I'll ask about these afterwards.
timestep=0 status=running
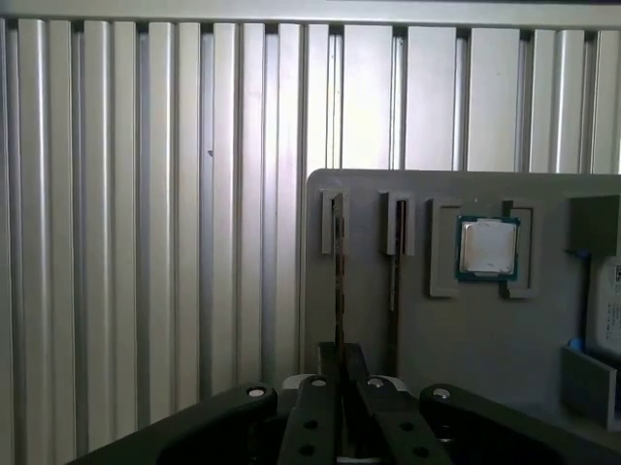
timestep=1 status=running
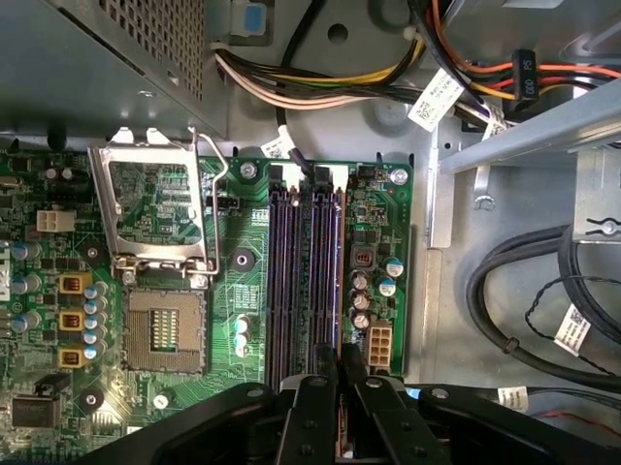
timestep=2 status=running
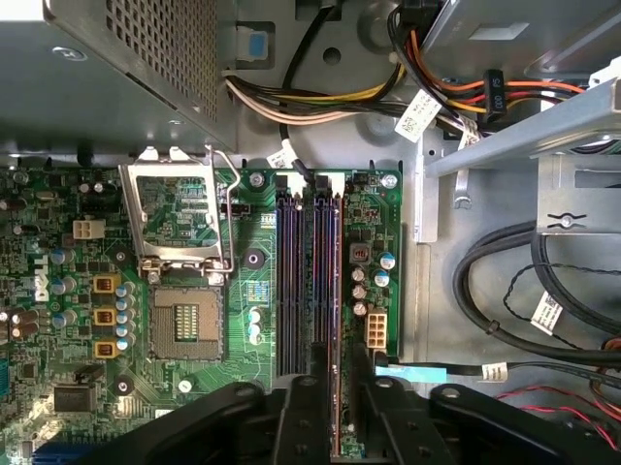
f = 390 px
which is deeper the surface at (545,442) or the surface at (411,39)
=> surface at (411,39)
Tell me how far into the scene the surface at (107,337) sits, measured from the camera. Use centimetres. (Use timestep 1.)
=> 19.1
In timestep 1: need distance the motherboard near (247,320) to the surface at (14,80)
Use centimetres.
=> 12.9
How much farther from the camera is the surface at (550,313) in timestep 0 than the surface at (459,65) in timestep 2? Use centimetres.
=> 5.6
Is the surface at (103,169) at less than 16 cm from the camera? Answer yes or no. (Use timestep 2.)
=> no
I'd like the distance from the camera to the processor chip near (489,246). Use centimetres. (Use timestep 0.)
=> 22.0
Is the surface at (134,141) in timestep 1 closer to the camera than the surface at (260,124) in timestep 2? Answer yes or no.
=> yes
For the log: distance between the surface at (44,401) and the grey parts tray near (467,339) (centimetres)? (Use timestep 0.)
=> 26.9
